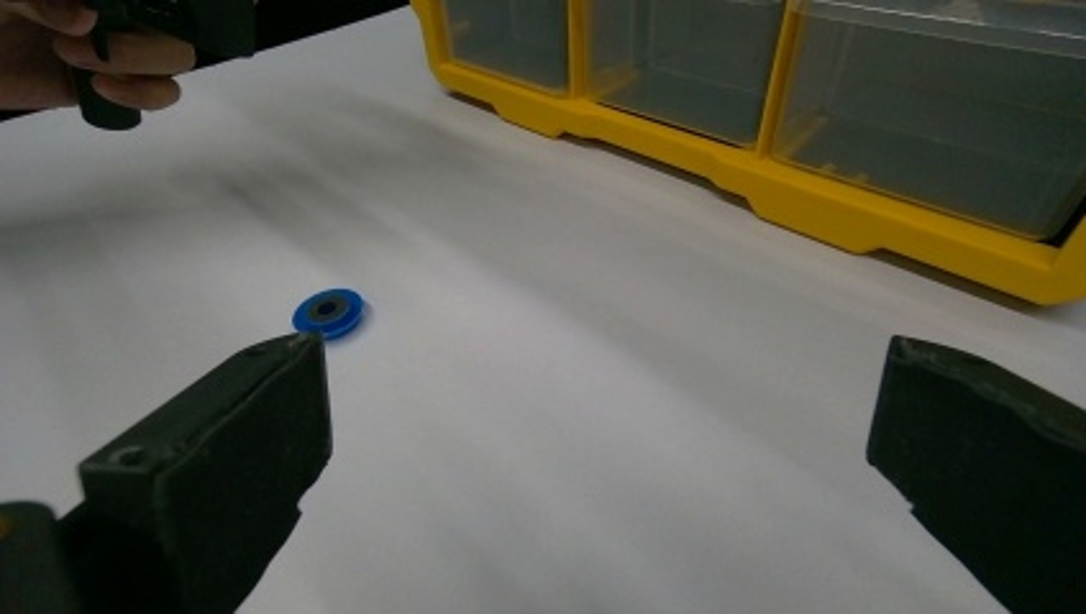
The physical width of the blue disc at (329, 313) comes out to 2.8 cm.
The distance separating the blue disc at (329, 313) and the yellow case at (843, 213) is roughly 22.7 cm.
